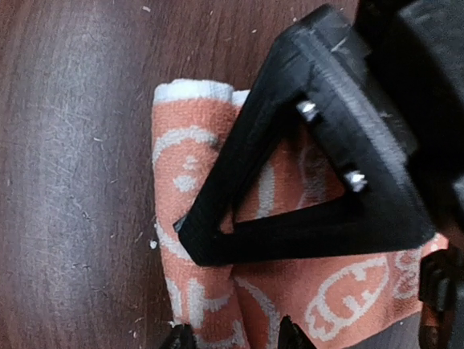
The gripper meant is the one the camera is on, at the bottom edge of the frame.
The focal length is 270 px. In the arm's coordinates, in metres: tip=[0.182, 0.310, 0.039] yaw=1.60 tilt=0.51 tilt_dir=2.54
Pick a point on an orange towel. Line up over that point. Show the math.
Orange towel: pixel (343, 299)
Going straight down, the gripper lands at: (234, 333)
Gap right in the picture ≈ 0.061 m
Gap up in the picture ≈ -0.002 m
Picture right, in the arm's axes = (cos(yaw), sin(yaw)) = (cos(1.60), sin(1.60)) = (-0.029, 1.000)
Picture up, in the arm's axes = (-sin(yaw), cos(yaw)) = (-1.000, -0.029)
Move = gap right × picture right + gap up × picture up = 0.061 × (-0.029, 1.000) + (-0.002) × (-1.000, -0.029) = (0.000, 0.061) m
Goal = tip + move = (0.182, 0.310) + (0.000, 0.061) = (0.182, 0.371) m
Length of the move = √(0.000² + 0.061²) = 0.061 m
Lined up to begin with (within 0.02 m)? 0.061 ≥ 0.02, so no
